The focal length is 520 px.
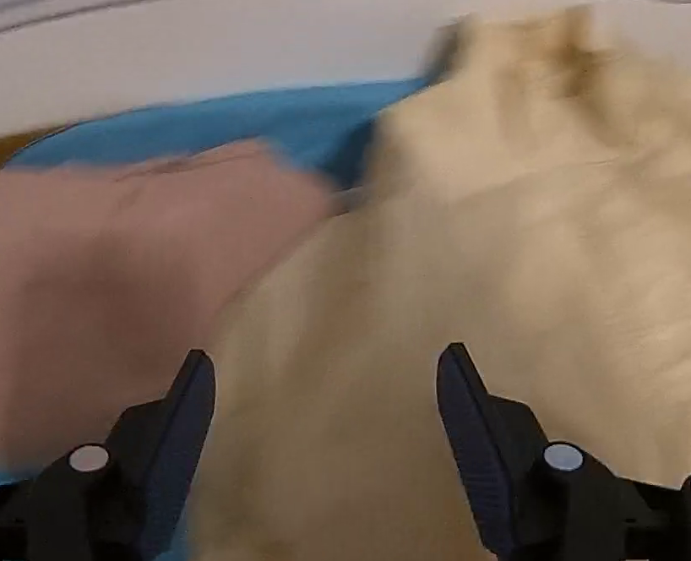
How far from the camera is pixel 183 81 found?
1.184 feet

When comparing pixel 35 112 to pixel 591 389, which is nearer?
pixel 591 389

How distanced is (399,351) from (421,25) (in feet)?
0.872

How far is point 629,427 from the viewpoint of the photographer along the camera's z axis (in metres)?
0.208

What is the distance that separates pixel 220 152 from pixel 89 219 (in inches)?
4.48

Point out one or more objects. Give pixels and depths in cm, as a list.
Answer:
- blue table (230,129): 38.3 cm

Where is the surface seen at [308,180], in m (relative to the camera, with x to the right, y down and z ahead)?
(-0.025, -0.067, 0.342)

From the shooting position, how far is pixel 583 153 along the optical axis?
36.8cm

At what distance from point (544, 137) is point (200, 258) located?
0.268 meters

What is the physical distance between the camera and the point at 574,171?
1.180 ft

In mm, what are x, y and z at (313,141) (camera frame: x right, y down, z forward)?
(-25, -109, 397)

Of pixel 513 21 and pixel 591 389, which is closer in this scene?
pixel 591 389

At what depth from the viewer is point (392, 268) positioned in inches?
9.98

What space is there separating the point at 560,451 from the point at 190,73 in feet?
1.205

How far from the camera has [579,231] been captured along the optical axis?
0.301 meters

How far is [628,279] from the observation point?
0.871ft

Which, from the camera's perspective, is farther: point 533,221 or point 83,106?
point 83,106

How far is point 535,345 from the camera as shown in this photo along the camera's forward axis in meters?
0.239
